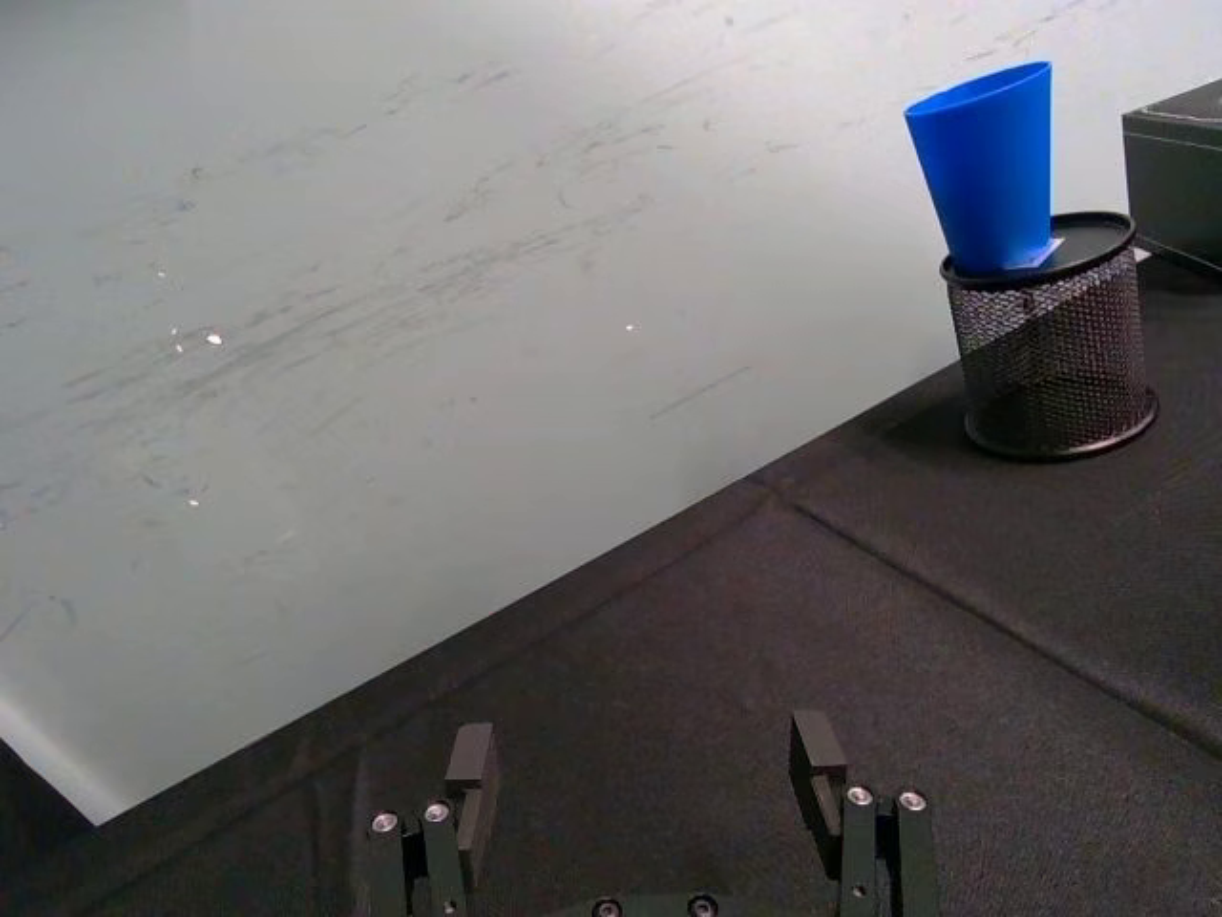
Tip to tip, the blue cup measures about 0.095 metres.
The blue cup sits 0.336 metres from the camera.
